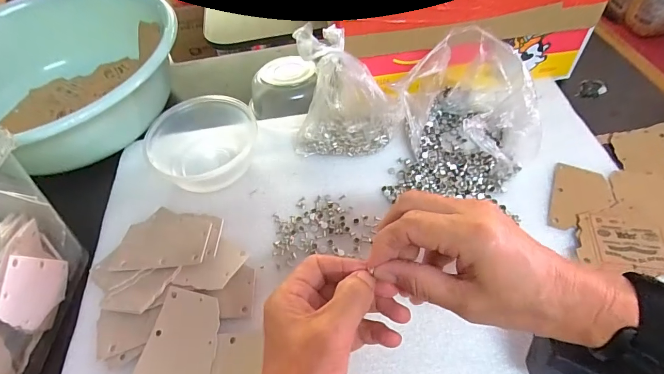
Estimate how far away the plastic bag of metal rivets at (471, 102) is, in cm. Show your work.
Edges: (464, 26), (463, 197)
Real size ≈ 16.6 cm
Size in the image = √((464 - 463)² + (197 - 26)²) = 171 px
Focal length ≈ 380 px
Distance = focal length · real size / size in the image = 380 · 16.6 / 171 = 36.9 cm
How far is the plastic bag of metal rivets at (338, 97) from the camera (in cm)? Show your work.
Edges: (333, 23), (332, 155)
Real size ≈ 13.5 cm
Size in the image = √((333 - 332)² + (155 - 23)²) = 132 px
Distance = focal length · real size / size in the image = 380 · 13.5 / 132 = 38.9 cm
